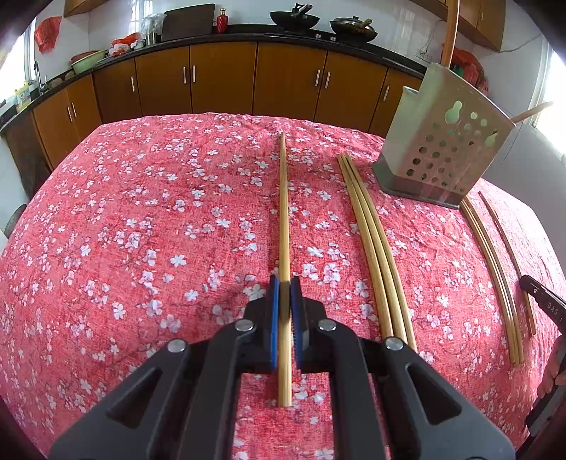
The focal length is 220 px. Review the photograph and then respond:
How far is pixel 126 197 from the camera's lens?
16.1cm

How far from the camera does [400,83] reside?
956mm

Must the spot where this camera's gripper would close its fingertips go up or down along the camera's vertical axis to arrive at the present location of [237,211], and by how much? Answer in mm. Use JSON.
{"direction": "up", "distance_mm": 50}

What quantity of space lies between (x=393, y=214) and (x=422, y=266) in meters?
0.058

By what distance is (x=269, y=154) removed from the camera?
220mm

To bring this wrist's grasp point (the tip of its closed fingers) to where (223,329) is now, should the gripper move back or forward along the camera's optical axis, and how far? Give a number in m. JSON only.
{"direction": "back", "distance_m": 0.057}

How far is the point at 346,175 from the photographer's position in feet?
0.684

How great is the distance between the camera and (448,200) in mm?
207

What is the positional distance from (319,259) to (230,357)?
98mm

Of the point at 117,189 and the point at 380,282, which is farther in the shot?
the point at 117,189

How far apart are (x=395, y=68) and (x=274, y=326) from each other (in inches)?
57.06

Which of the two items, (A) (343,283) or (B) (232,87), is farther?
(B) (232,87)

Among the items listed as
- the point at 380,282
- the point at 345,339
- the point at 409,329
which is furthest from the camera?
the point at 380,282

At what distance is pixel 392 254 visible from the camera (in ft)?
0.490

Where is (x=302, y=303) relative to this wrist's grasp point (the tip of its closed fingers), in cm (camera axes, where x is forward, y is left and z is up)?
(-3.8, -0.9, 0.3)

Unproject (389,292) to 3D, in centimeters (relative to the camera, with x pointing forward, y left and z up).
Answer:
(13.1, -7.3, -4.1)

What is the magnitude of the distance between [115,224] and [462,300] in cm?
30.1

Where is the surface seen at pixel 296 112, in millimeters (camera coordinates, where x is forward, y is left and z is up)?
(1172, -89, 716)

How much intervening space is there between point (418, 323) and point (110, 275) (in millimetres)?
218

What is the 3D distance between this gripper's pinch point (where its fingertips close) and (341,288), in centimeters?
3.9

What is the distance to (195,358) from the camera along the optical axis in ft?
0.213

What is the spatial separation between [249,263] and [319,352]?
8.0cm

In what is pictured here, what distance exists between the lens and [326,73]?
0.966 m

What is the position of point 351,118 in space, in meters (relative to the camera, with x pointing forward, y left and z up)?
(1.191, -0.433, 0.710)

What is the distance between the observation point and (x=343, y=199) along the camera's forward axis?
190 mm

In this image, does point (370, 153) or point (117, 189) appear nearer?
point (117, 189)

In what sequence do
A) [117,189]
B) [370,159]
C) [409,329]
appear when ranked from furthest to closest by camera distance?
[370,159]
[117,189]
[409,329]
